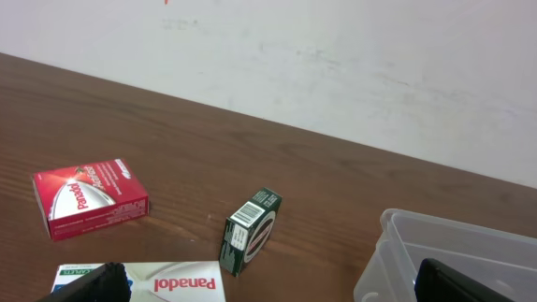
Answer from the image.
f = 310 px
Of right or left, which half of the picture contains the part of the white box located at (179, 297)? Left.
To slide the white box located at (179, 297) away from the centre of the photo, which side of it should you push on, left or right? Right.
